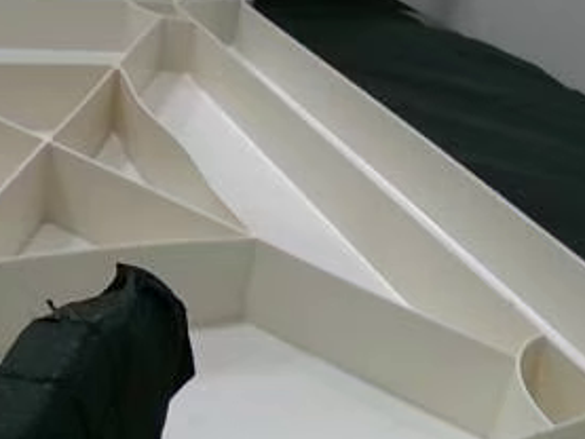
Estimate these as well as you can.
Question: I need to know which of pixel (465, 197) and pixel (579, 184) is farther from the camera.
[A] pixel (579, 184) [B] pixel (465, 197)
Answer: A

Question: Figure out whether pixel (174, 319) or pixel (381, 112) is nearer the camera.
[A] pixel (381, 112) [B] pixel (174, 319)
Answer: B

Question: What's the z-distance of pixel (330, 315) from the camera?
[A] 82.3 centimeters [B] 27.9 centimeters [C] 141.5 centimeters [D] 47.9 centimeters
Answer: B

Question: Please tell me the depth of pixel (581, 195) as seen from the camera.
[A] 100.1 centimeters [B] 46.4 centimeters
Answer: B

